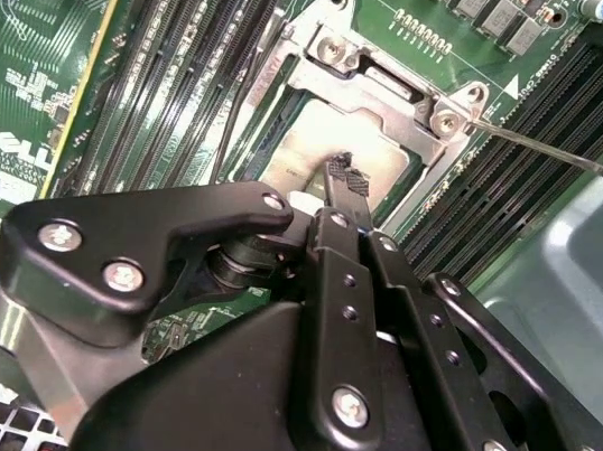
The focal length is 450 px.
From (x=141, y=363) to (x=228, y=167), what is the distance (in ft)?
0.317

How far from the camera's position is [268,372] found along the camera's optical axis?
0.240 ft

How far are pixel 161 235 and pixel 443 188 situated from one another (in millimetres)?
116

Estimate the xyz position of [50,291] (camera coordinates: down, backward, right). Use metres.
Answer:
(0.010, -0.066, -0.037)

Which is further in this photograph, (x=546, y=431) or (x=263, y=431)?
(x=546, y=431)

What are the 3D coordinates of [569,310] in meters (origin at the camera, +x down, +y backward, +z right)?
(0.030, -0.157, 0.096)

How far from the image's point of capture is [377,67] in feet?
0.453

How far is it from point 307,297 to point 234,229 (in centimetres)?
2.4

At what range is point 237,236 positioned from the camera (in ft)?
0.353

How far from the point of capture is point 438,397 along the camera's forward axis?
0.077 metres

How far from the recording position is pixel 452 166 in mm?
163

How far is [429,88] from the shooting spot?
141 mm

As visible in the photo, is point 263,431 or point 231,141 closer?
point 263,431

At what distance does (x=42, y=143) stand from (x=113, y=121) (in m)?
0.029

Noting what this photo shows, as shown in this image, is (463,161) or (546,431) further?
(463,161)

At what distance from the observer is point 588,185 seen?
0.170 metres

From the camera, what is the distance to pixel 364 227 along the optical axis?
0.138 m

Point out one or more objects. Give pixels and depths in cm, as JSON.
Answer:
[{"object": "cpu cover", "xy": [387, 86], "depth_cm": 14.0}, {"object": "thin metal locking lever", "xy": [575, 161], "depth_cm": 10.8}]
